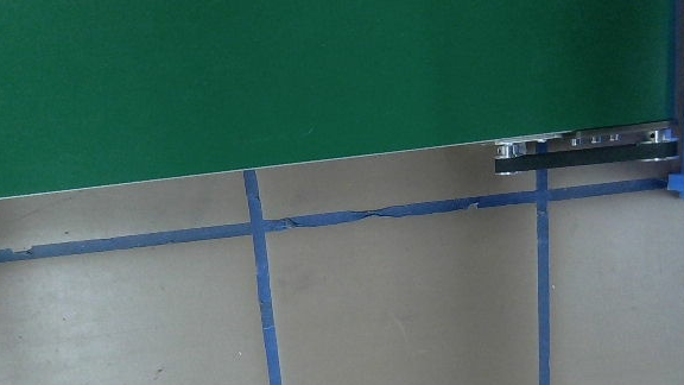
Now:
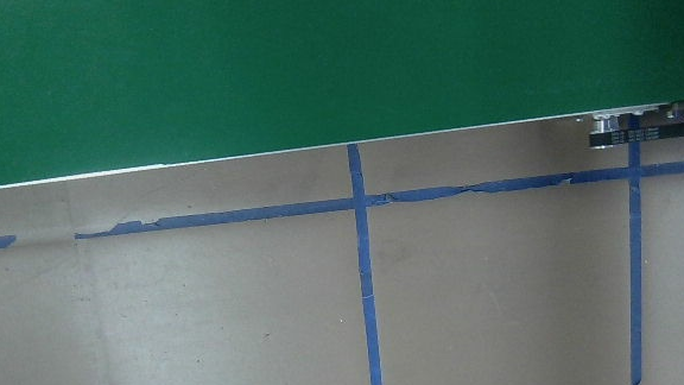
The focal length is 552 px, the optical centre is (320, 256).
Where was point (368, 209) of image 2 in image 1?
[267, 235]
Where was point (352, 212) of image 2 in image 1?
[249, 238]
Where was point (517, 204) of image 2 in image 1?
[423, 229]
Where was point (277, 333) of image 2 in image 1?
[170, 368]
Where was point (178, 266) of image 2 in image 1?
[57, 298]
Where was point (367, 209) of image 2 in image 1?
[266, 235]
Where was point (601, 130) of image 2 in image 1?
[506, 155]
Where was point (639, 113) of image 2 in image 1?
[543, 140]
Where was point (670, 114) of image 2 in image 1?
[574, 142]
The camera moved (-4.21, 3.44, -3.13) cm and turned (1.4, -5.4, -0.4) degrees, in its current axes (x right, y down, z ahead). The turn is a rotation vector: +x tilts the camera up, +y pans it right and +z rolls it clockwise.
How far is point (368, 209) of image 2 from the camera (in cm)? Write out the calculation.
Match in image 1: (267, 235)
Lens distortion: small
Without the rotation = (267, 235) rotated by (-1.4, 5.4, 0.4) degrees = (319, 248)
Disparity in x = 319 − 368 = -49 px
Pixels from centre = 319 − 320 = -1 px
Depth = (focal length × move right − pixels from centre × move ahead) ÷ disparity = (552 × (-4.21) − (-1) × (-3.13)) ÷ (-49) = (-2323.92 − 3.13) ÷ (-49) = -2327.05 ÷ (-49) = 47.5 cm
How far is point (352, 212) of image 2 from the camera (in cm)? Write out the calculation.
Match in image 1: (249, 238)
Lens distortion: small
Without the rotation = (249, 238) rotated by (-1.4, 5.4, 0.4) degrees = (302, 251)
Disparity in x = 302 − 352 = -50 px
Pixels from centre = 302 − 320 = -18 px
Depth = (focal length × move right − pixels from centre × move ahead) ÷ disparity = (552 × (-4.21) − (-18) × (-3.13)) ÷ (-50) = (-2323.92 − 56.34) ÷ (-50) = -2380.26 ÷ (-50) = 47.6 cm
